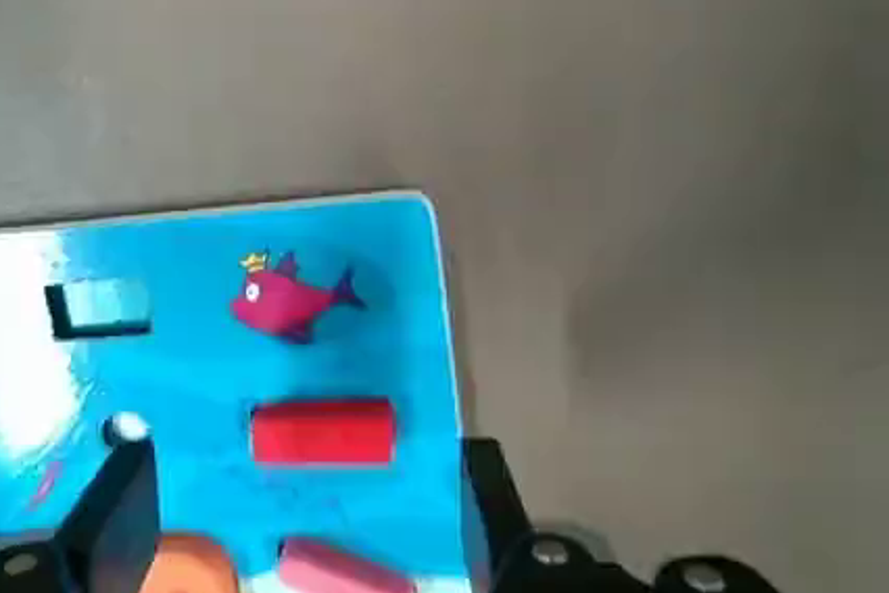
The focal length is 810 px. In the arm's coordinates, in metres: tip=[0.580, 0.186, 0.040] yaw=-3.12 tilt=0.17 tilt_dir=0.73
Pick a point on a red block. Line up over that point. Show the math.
Red block: pixel (297, 433)
Spot straight below the gripper: (339, 385)
Error right in the picture ≈ -0.009 m
Error up in the picture ≈ -0.009 m
Picture right, in the arm's axes = (cos(yaw), sin(yaw)) = (cos(-3.12), sin(-3.12)) = (-1.000, -0.022)
Picture up, in the arm's axes = (-sin(yaw), cos(yaw)) = (0.022, -1.000)
Move = error right × picture right + error up × picture up = -0.009 × (-1.000, -0.022) + (-0.009) × (0.022, -1.000) = (0.009, 0.009) m
Goal = tip + move = (0.580, 0.186) + (0.009, 0.009) = (0.589, 0.195) m
Length of the move = √(0.009² + 0.009²) = 0.013 m
Lined up to begin with (within 0.02 m)? 0.013 < 0.02, so yes
